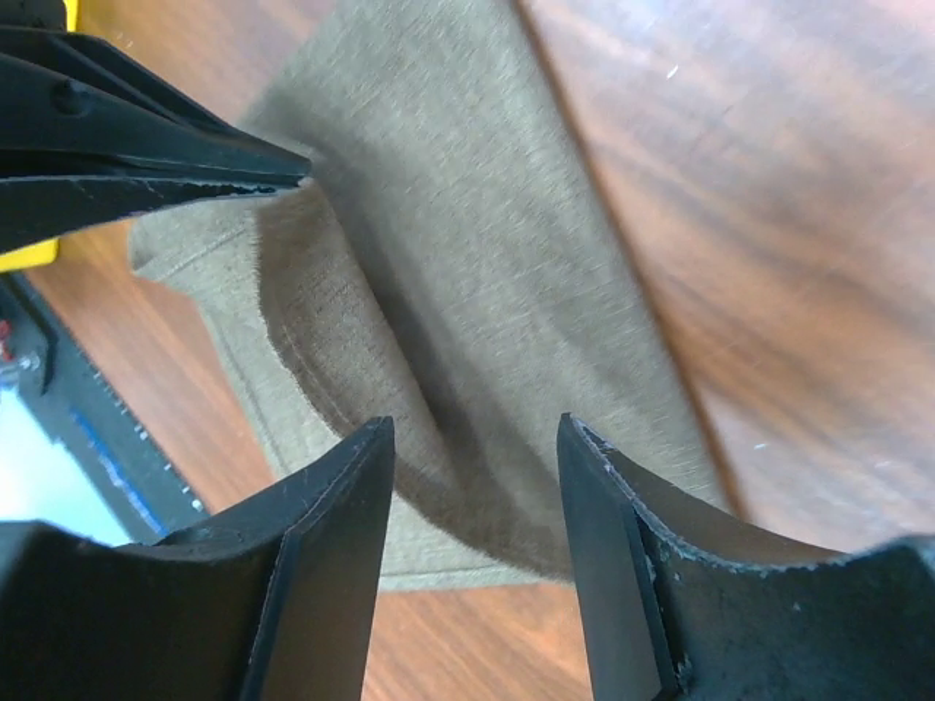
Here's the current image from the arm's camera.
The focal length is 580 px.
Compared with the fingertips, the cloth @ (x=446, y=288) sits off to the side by 0.012 m to the left.
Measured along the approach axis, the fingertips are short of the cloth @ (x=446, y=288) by 0.087 m.
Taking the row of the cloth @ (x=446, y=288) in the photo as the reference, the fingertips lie below it.
